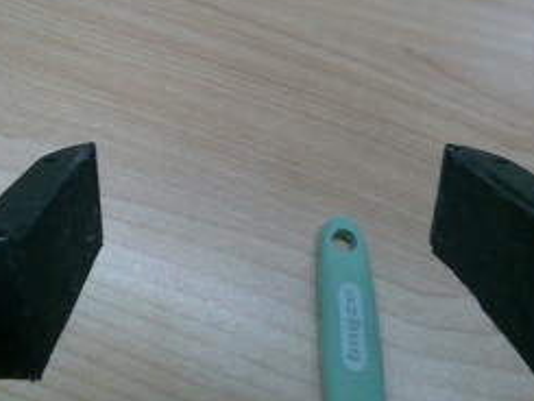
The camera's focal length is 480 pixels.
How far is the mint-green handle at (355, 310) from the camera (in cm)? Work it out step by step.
True size ≈ 1.7 cm
Opposite edges: (322, 312), (376, 309)
Size in the image = √((376 - 322)² + (312 - 309)²) = 54 px
Depth = focal length · true size / size in the image = 480 · 1.7 / 54 = 15.1 cm
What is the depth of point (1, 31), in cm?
20.6
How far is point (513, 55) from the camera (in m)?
0.202
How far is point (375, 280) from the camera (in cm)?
15.6
